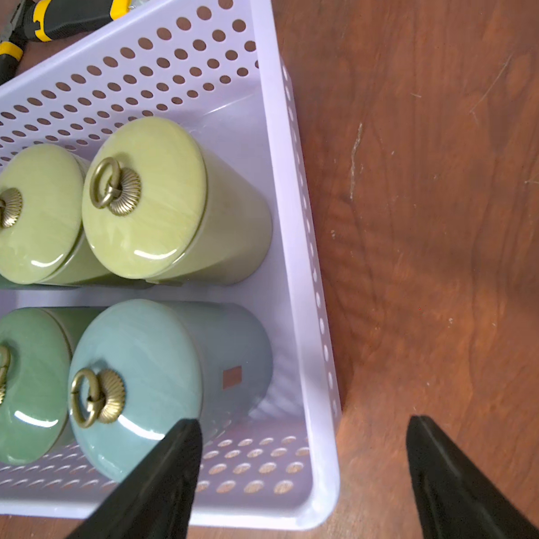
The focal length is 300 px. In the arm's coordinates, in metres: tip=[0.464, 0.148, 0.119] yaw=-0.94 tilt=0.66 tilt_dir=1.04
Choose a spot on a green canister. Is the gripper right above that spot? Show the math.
Green canister: pixel (178, 219)
Spot straight below the gripper: (326, 413)
Error right in the picture ≈ -0.070 m
Error up in the picture ≈ 0.076 m
Picture right, in the arm's axes = (cos(yaw), sin(yaw)) = (cos(-0.94), sin(-0.94)) = (0.590, -0.808)
Picture up, in the arm's axes = (-sin(yaw), cos(yaw)) = (0.808, 0.590)
Move = error right × picture right + error up × picture up = -0.070 × (0.590, -0.808) + 0.076 × (0.808, 0.590) = (0.020, 0.101) m
Target = tip + move = (0.464, 0.148) + (0.020, 0.101) = (0.484, 0.249) m
Distance to move = √(0.020² + 0.101²) = 0.103 m
Lined up (within 0.02 m)? 0.103 ≥ 0.02, so no
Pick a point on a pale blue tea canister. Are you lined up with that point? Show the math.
Pale blue tea canister: pixel (169, 362)
Spot straight below the gripper: (326, 413)
Error right in the picture ≈ -0.070 m
Error up in the picture ≈ 0.015 m
Picture right, in the arm's axes = (cos(yaw), sin(yaw)) = (cos(-0.94), sin(-0.94)) = (0.590, -0.808)
Picture up, in the arm's axes = (-sin(yaw), cos(yaw)) = (0.808, 0.590)
Move = error right × picture right + error up × picture up = -0.070 × (0.590, -0.808) + 0.015 × (0.808, 0.590) = (-0.029, 0.065) m
Target = tip + move = (0.464, 0.148) + (-0.029, 0.065) = (0.435, 0.213) m
Distance to move = √((-0.029)² + 0.065²) = 0.071 m
Lined up (within 0.02 m)? 0.071 ≥ 0.02, so no
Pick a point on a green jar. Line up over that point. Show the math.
Green jar: pixel (19, 377)
Spot straight below the gripper: (326, 413)
Error right in the picture ≈ -0.166 m
Error up in the picture ≈ 0.003 m
Picture right, in the arm's axes = (cos(yaw), sin(yaw)) = (cos(-0.94), sin(-0.94)) = (0.590, -0.808)
Picture up, in the arm's axes = (-sin(yaw), cos(yaw)) = (0.808, 0.590)
Move = error right × picture right + error up × picture up = -0.166 × (0.590, -0.808) + 0.003 × (0.808, 0.590) = (-0.096, 0.136) m
Target = tip + move = (0.464, 0.148) + (-0.096, 0.136) = (0.368, 0.284) m
Distance to move = √((-0.096)² + 0.136²) = 0.166 m
Already lined up (within 0.02 m)? 0.166 ≥ 0.02, so no
